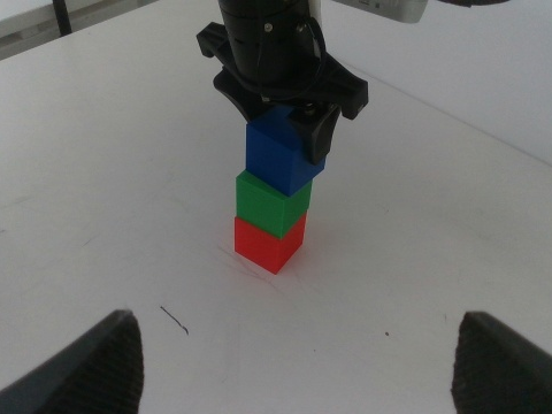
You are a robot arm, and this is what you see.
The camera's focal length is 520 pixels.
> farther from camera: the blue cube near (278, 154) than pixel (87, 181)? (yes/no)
No
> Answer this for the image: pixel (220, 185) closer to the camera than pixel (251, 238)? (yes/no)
No
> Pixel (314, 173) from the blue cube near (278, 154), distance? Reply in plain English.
I get 5.1 cm.
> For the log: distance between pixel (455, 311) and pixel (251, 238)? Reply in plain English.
Roughly 21.1 cm.
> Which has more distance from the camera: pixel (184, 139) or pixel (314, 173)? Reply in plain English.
Pixel (184, 139) is farther.
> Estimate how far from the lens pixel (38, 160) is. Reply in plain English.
Close to 60.9 cm.
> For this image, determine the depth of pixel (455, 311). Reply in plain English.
About 50.7 cm from the camera.
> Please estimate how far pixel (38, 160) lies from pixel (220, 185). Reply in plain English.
21.5 cm or so.
